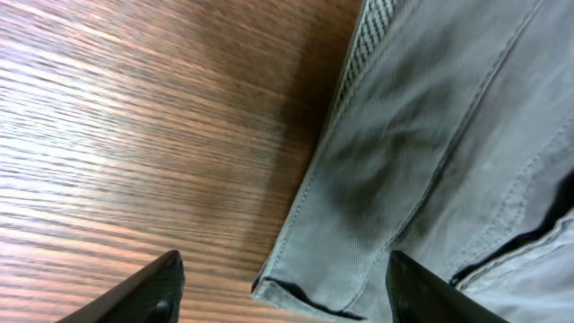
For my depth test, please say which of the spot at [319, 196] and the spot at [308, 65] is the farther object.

the spot at [319, 196]

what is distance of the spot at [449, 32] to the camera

87 mm

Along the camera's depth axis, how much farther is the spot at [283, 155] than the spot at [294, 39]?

20 mm

